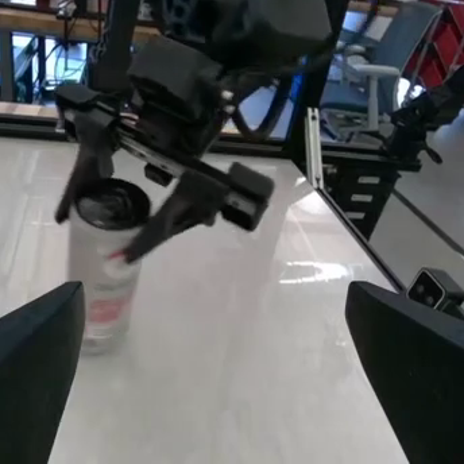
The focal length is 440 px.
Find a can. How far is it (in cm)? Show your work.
Pixel: (111, 208)
Edges: (69, 259), (139, 272)
Size in pixels = sqrt((139 - 69)^2 + (272 - 259)^2) = 71 px
True size ≈ 5.5 cm
Distance from the camera = focal length * true size / size in pixels = 440 * 5.5 / 71 = 34.1 cm
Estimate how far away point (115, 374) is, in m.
0.383
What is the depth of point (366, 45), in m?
3.674
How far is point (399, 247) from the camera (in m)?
2.293
